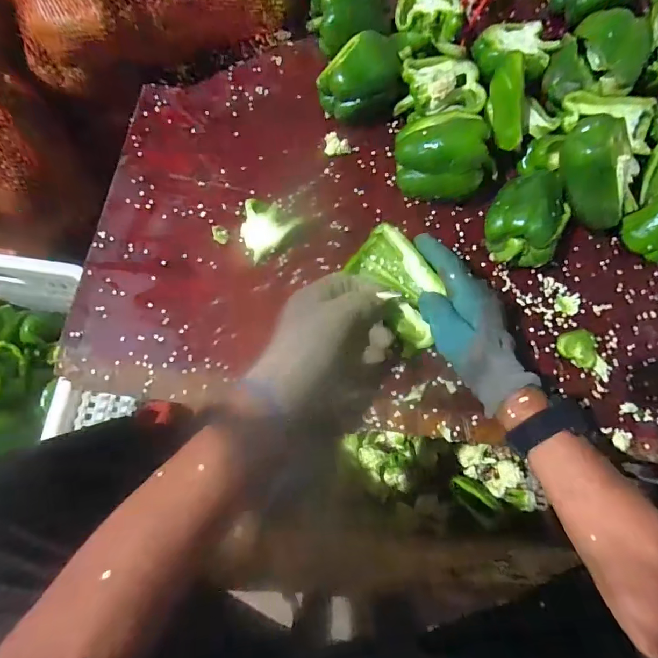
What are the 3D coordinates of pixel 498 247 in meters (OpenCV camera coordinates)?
(0.178, -0.086, 0.444)

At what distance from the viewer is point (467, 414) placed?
0.425 metres

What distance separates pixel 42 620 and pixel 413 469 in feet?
1.875

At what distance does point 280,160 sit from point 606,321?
1.324 feet

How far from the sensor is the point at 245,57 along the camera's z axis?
53.3cm

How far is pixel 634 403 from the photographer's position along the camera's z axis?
0.436 meters

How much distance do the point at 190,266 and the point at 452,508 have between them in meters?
0.564

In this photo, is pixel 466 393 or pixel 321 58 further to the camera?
pixel 321 58

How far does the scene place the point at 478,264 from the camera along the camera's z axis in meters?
0.466

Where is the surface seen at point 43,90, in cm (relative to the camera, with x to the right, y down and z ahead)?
(-34.8, -29.0, 51.5)

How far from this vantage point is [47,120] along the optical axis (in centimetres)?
53.4

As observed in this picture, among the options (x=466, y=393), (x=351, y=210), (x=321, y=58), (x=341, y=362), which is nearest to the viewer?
(x=341, y=362)

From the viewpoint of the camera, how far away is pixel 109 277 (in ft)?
1.455

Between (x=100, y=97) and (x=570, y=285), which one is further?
(x=100, y=97)

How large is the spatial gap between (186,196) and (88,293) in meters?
0.148

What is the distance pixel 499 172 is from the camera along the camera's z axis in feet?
1.609

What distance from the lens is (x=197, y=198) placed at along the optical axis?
18.65 inches

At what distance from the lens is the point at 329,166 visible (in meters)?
0.494

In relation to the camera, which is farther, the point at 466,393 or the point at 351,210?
the point at 351,210

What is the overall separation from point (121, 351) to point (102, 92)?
356 millimetres

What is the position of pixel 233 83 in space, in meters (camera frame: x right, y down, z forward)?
(-0.118, -0.302, 0.519)

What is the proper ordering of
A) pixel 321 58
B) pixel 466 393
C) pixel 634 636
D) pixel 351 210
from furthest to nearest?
1. pixel 321 58
2. pixel 351 210
3. pixel 466 393
4. pixel 634 636

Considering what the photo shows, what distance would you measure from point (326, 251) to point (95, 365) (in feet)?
0.857
